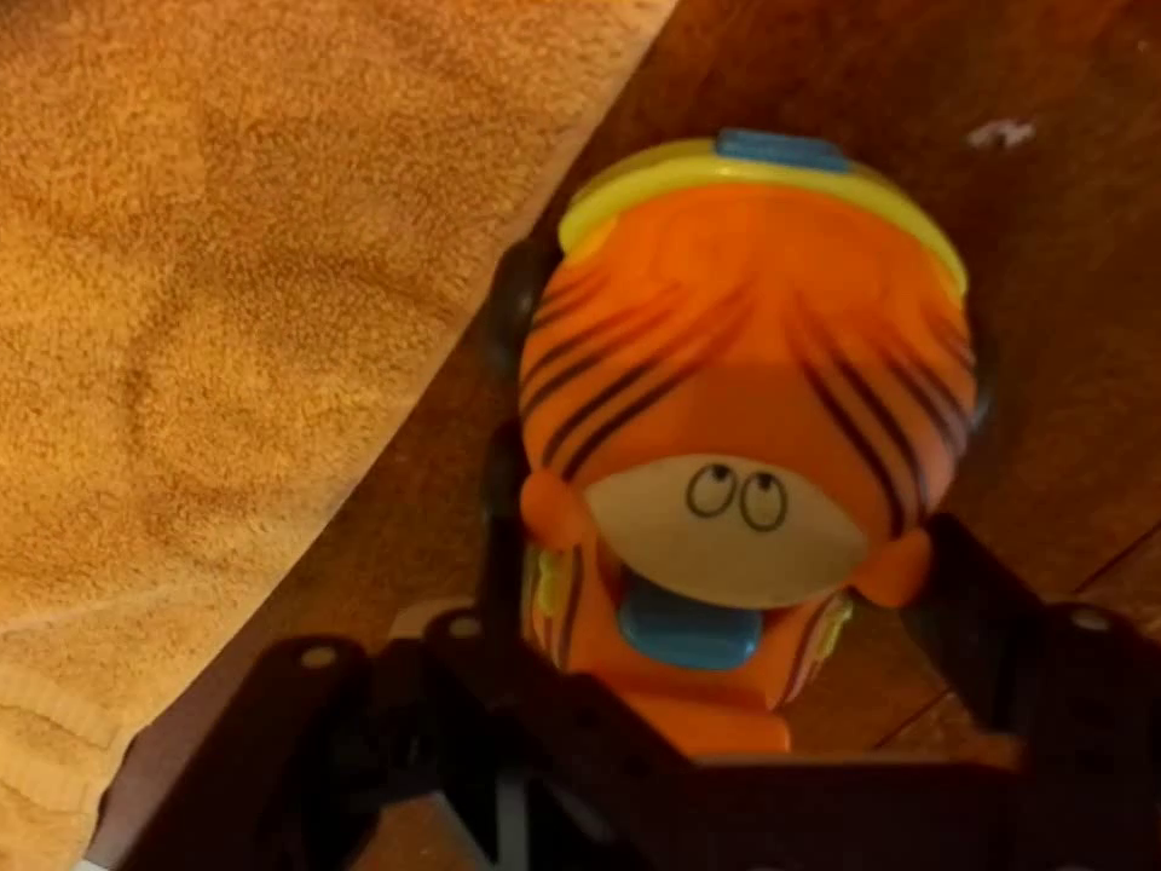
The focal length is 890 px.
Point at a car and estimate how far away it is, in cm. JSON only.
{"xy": [747, 350], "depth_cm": 14.2}
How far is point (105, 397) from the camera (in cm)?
23.1
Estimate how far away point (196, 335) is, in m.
0.215
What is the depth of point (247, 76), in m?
0.177
